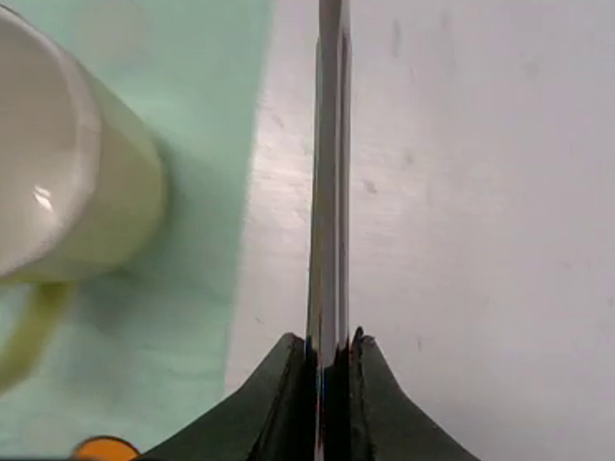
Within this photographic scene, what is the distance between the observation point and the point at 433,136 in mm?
302

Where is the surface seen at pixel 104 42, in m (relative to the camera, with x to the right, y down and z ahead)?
(-0.094, -0.087, 0.315)

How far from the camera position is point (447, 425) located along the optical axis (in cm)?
28.8

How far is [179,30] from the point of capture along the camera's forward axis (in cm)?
31.4

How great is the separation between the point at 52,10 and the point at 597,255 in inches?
10.99

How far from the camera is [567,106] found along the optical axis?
30.0 centimetres

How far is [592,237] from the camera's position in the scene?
29.3 cm

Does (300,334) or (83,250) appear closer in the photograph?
(83,250)

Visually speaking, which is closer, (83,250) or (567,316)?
(83,250)

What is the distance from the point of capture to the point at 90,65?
315 millimetres

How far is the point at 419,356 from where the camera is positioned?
0.958ft

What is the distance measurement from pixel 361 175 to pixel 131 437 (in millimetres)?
159

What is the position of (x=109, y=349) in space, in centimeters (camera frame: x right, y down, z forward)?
(-9.0, 5.5, 30.0)

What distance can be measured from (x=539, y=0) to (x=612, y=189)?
0.10 metres

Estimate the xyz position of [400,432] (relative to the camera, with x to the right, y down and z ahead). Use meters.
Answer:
(0.013, 0.028, 0.087)

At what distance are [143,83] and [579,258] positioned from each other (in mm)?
219

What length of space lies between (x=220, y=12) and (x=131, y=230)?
4.78 inches

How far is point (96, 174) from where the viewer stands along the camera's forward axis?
0.19 m

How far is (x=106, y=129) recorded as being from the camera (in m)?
0.20

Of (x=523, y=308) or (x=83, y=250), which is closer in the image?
(x=83, y=250)

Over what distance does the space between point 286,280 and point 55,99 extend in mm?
125
